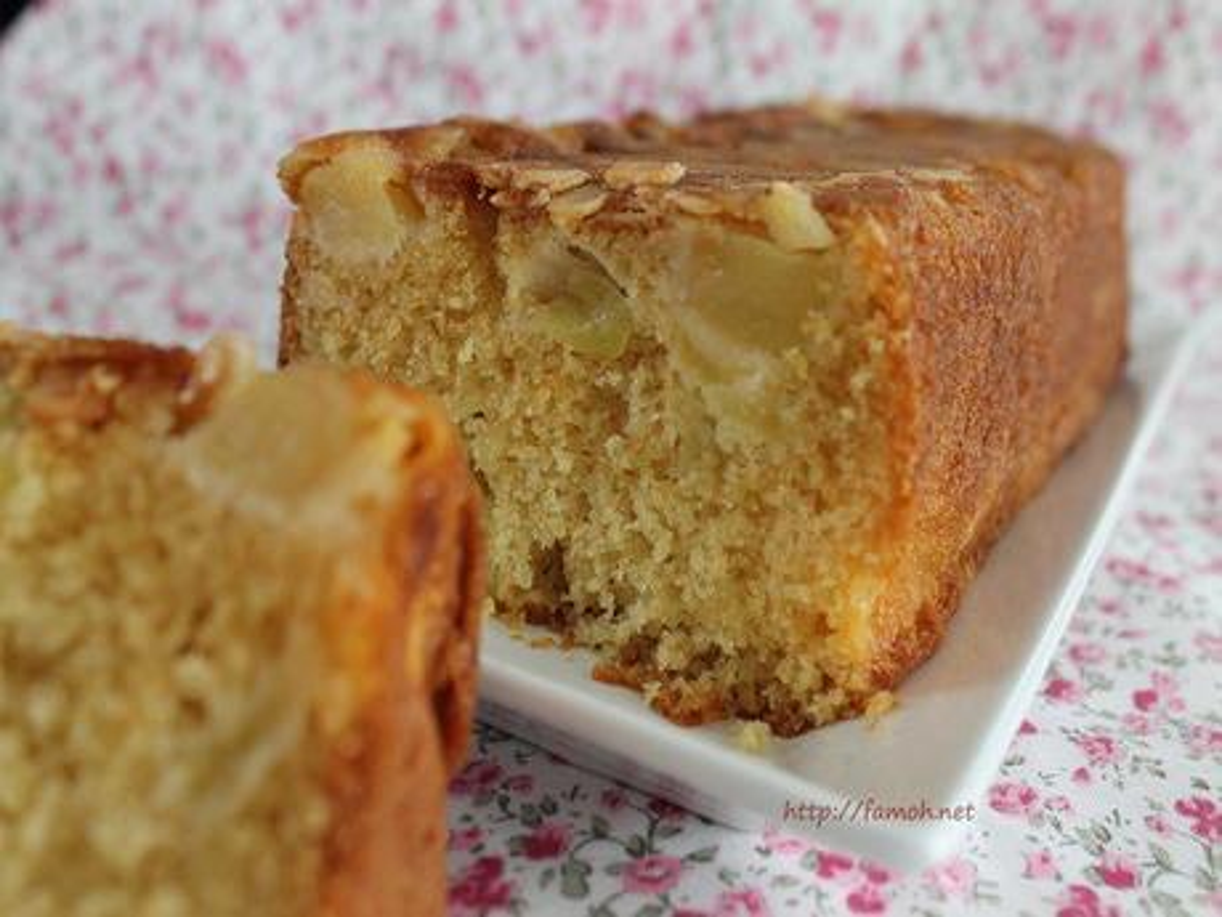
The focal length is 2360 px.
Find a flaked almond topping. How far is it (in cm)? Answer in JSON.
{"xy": [792, 219], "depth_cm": 35.8}
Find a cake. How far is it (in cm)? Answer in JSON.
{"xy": [726, 365], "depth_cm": 37.1}
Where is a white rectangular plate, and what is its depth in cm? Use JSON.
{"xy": [933, 700], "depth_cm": 37.6}
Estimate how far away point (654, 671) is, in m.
0.39
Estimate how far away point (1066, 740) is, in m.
0.41
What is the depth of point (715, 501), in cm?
37.9
